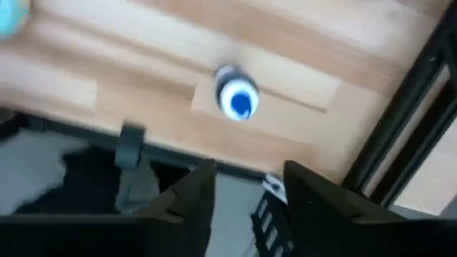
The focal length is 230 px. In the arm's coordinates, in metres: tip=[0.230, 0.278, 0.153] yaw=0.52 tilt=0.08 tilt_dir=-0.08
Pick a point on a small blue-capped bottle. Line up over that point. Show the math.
Small blue-capped bottle: at (237, 99)
Spot straight below the gripper: (236, 116)
Error right in the image ≈ 0.001 m
Error up in the image ≈ 0.013 m
Image right, in the arm's axes = (cos(yaw), sin(yaw)) = (cos(0.52), sin(0.52)) = (0.868, 0.497)
Image up, in the arm's axes = (-sin(yaw), cos(yaw)) = (-0.497, 0.868)
Move = error right · image right + error up · image up = 0.001 · (0.868, 0.497) + 0.013 · (-0.497, 0.868) = (-0.006, 0.012) m
Target = tip + move = (0.230, 0.278) + (-0.006, 0.012) = (0.224, 0.290) m
Length of the move = √((-0.006)² + 0.012²) = 0.013 m
Lined up to begin with (within 0.02 m)? 0.013 < 0.02, so yes
